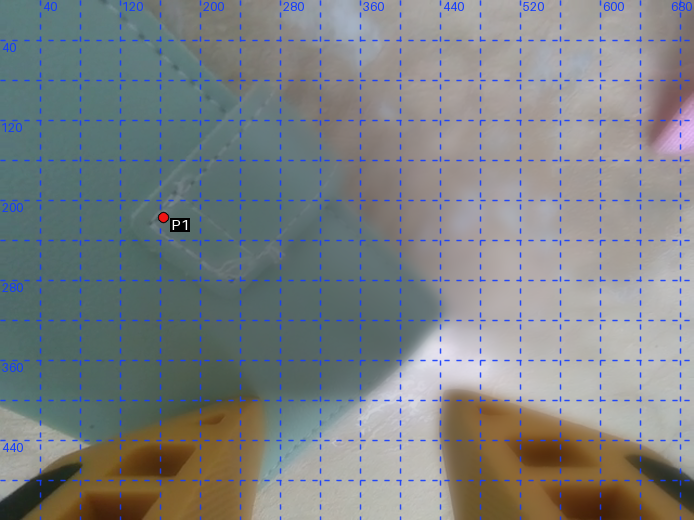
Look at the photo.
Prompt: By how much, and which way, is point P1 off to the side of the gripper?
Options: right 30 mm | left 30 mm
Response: left 30 mm

